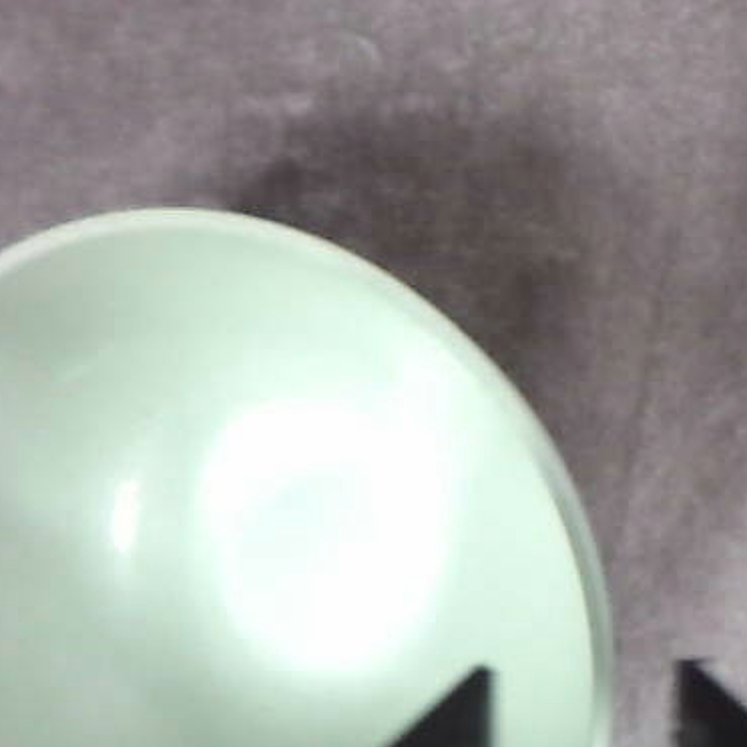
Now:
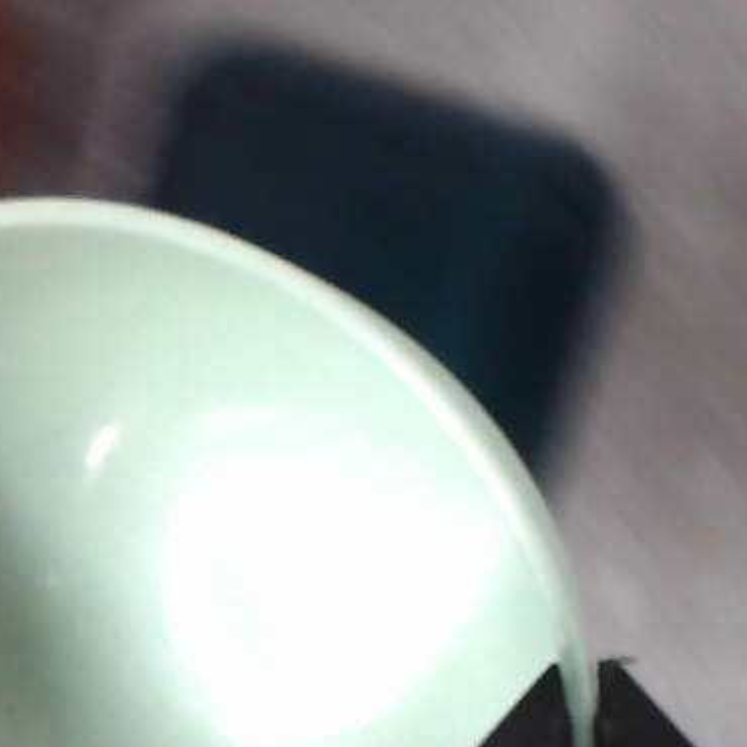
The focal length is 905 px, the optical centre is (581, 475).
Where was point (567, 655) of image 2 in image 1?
moved
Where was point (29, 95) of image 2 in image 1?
out of view
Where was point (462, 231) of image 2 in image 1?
out of view
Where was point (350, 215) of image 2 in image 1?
out of view
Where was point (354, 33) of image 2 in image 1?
out of view
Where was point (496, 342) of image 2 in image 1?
out of view
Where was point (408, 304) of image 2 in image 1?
out of view
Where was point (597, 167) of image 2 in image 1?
out of view
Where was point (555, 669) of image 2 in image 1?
on the gripper
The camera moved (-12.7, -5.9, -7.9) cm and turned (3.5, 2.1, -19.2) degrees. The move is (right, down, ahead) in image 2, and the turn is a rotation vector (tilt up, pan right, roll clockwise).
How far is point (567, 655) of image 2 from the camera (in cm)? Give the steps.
Same point in image 1: it moved, so can't triangulate
Estimated depth ≈ 10.8 cm
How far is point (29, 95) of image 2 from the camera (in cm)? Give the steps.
Same point in image 1: out of view, so can't triangulate
Estimated depth ≈ 31.4 cm
